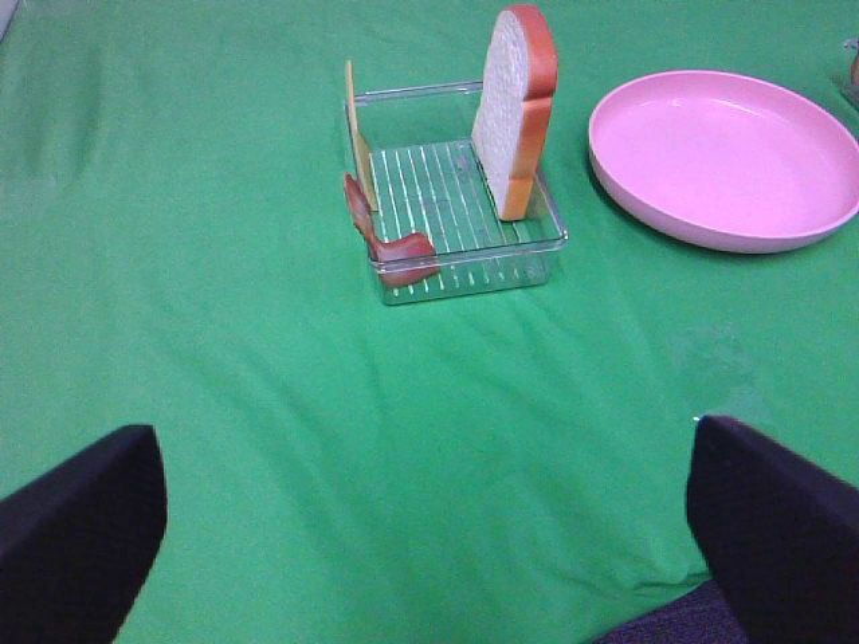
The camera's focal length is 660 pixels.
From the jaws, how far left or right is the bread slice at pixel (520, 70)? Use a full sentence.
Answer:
Lining my fingers up with the bread slice at pixel (520, 70) takes a sideways move of 6.7cm right.
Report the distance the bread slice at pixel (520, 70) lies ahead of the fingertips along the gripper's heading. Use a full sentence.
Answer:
Along the gripper's pointing direction, the bread slice at pixel (520, 70) lies ahead of the fingertips by 36.4cm.
